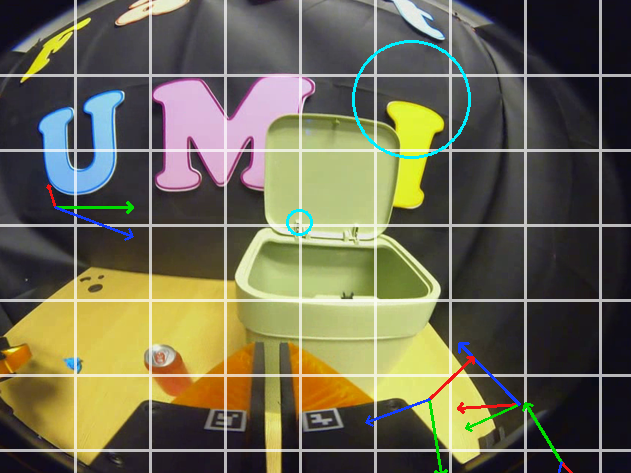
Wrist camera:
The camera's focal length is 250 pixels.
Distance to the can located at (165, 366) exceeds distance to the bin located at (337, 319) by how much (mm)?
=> 60
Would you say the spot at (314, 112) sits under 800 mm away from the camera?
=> yes
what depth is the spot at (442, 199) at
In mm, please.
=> 604
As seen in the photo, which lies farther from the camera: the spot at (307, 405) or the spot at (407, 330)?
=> spot at (407, 330)
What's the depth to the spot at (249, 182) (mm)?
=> 507
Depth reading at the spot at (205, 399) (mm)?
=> 70
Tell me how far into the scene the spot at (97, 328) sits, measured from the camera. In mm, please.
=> 356
